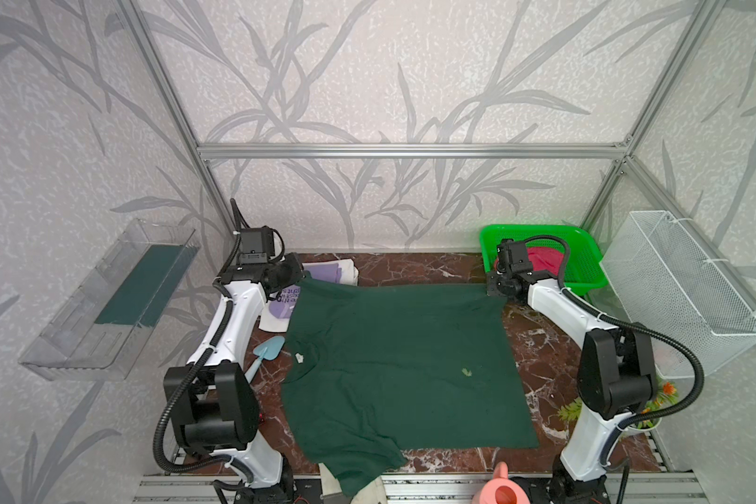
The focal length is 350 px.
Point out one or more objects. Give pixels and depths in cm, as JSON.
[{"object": "dark green t-shirt", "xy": [357, 399], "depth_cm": 89.1}, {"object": "aluminium frame", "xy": [155, 502], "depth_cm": 75.9}]
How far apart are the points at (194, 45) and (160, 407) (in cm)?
85.3
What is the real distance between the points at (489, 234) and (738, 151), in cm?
62.6
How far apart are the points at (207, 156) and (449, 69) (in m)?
0.690
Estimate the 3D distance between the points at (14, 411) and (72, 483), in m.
0.186
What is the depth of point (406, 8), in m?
0.746
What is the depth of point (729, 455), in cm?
70.3
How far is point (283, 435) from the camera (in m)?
0.842
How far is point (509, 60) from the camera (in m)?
0.824
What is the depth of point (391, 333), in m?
1.016
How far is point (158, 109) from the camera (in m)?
0.842
